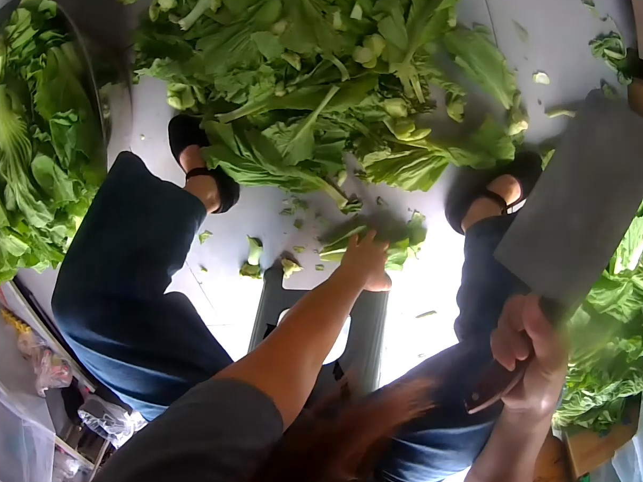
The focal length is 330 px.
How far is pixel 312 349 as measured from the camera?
362mm

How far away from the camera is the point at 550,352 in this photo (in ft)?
0.652

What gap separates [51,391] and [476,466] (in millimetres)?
2087

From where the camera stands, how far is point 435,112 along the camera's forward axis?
52.3 centimetres

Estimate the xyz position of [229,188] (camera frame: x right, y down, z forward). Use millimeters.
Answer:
(-183, -106, 629)

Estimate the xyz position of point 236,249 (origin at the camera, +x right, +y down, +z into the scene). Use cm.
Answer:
(-20.0, 1.8, 75.1)

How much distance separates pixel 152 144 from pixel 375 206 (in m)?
0.490

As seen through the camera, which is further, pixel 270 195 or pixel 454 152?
pixel 270 195

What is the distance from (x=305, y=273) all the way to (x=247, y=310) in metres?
0.200

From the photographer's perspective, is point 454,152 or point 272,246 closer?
point 454,152

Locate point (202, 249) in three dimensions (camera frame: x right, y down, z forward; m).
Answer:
(-0.298, 0.019, 0.780)

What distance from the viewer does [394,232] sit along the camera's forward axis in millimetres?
683

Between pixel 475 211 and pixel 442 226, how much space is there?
0.370 ft

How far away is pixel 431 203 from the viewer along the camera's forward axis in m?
0.626

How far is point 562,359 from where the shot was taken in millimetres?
196

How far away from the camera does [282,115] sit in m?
0.539

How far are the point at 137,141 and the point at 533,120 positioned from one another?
2.674 feet

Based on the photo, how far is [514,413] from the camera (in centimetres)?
23.3

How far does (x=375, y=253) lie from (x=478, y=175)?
242 mm

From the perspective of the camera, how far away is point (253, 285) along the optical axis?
77.8 cm
